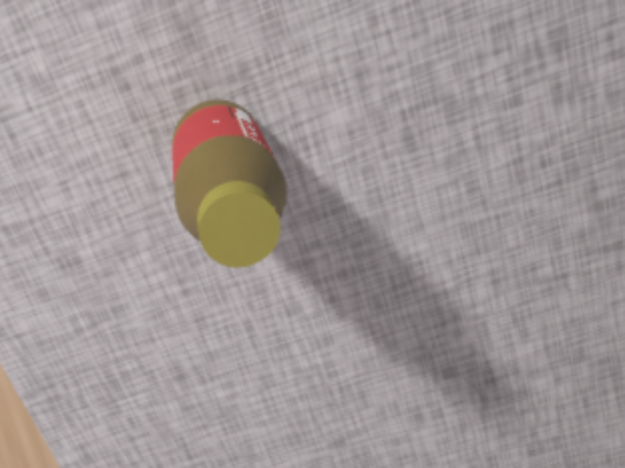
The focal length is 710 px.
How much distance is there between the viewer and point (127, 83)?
13.78 inches

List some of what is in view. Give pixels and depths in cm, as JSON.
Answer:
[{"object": "bottle", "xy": [228, 183], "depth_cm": 26.5}]

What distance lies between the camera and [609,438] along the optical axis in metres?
0.497

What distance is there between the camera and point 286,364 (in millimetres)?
432

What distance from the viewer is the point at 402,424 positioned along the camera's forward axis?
46.4cm
